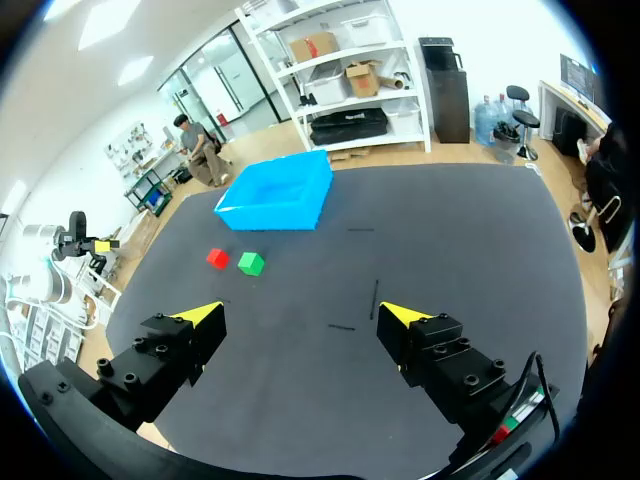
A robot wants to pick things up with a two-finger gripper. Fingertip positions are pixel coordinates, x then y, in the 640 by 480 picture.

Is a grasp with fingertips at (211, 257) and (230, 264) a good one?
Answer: Yes

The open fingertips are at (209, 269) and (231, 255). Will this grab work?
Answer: Yes

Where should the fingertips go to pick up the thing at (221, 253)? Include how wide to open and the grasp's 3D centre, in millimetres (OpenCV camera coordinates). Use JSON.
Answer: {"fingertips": [[209, 270], [232, 253]], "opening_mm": 66, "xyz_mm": [-185, 62, 417]}

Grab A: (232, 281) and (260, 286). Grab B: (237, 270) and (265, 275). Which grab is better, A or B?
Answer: B

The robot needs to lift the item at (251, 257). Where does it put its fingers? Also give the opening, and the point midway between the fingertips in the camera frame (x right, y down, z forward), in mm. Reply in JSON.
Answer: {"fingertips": [[236, 280], [271, 250]], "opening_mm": 87, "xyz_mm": [-100, 59, 375]}

